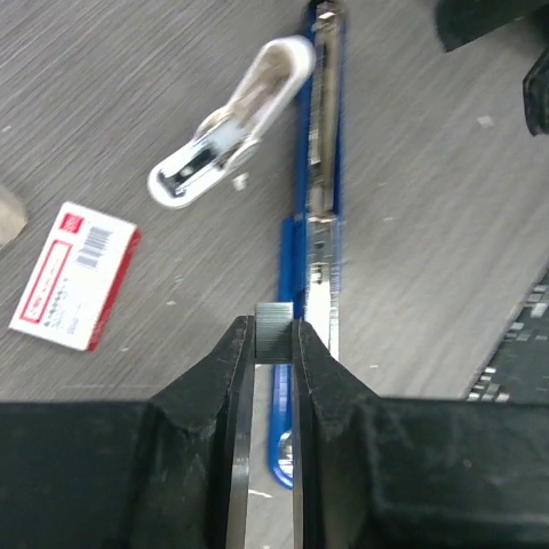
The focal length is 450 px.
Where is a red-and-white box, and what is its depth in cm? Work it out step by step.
Location: (71, 292)
Opposite edges: (51, 341), (101, 214)
Apparent size = sqrt((101 - 51)^2 + (341 - 214)^2) = 136 px
True size: about 6.8 cm
Distance = focal length * true size / apparent size = 450 * 6.8 / 136 = 22.5 cm
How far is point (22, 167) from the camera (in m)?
0.242
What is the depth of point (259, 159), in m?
0.275
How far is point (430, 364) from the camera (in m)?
0.277
